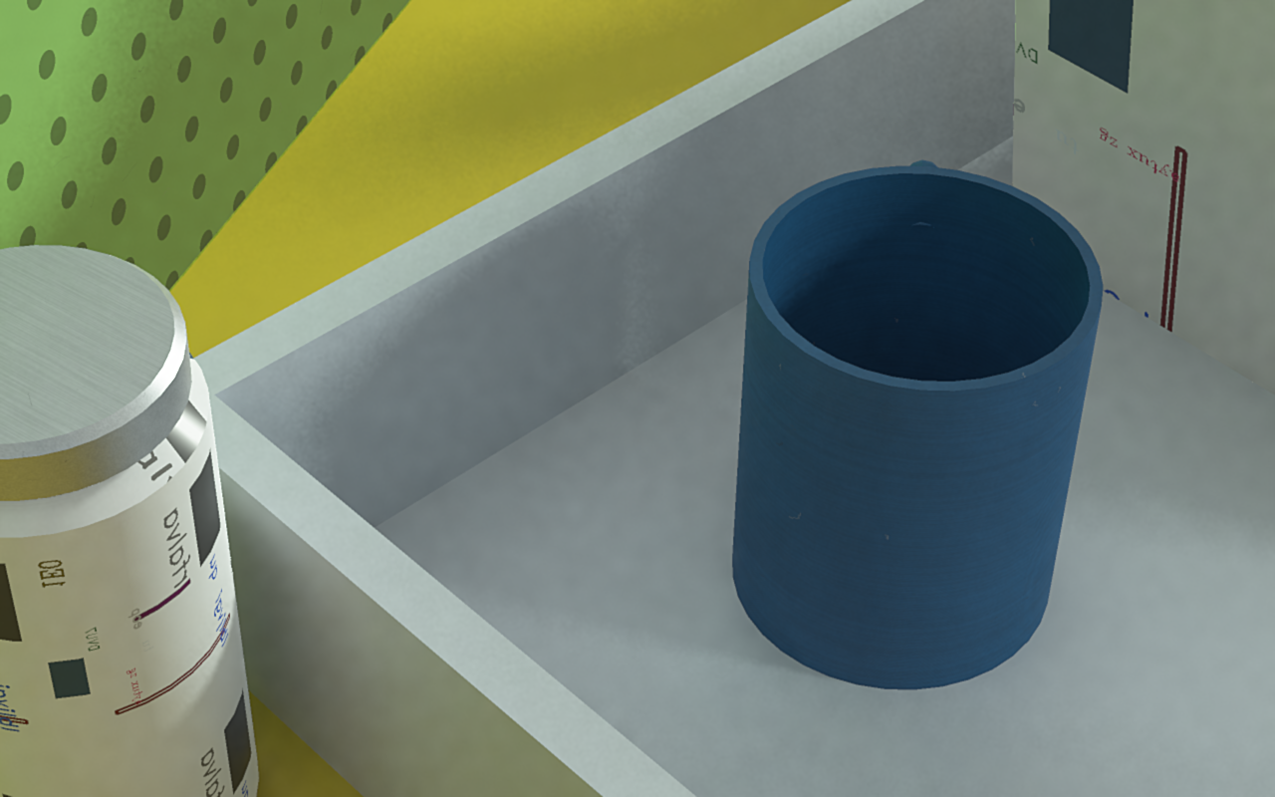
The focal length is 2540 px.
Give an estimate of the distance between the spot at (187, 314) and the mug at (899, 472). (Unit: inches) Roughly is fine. Approximately 10 inches.
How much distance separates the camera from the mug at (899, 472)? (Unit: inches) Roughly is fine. Approximately 22 inches.
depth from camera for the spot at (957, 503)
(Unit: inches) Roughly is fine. Approximately 23 inches.
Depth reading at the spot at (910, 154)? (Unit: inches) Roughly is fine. Approximately 29 inches.
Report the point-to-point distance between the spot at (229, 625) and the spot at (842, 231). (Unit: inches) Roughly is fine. Approximately 7 inches.
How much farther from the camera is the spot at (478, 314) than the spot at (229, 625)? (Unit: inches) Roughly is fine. Approximately 4 inches.
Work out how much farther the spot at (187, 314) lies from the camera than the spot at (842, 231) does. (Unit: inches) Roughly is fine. Approximately 4 inches.
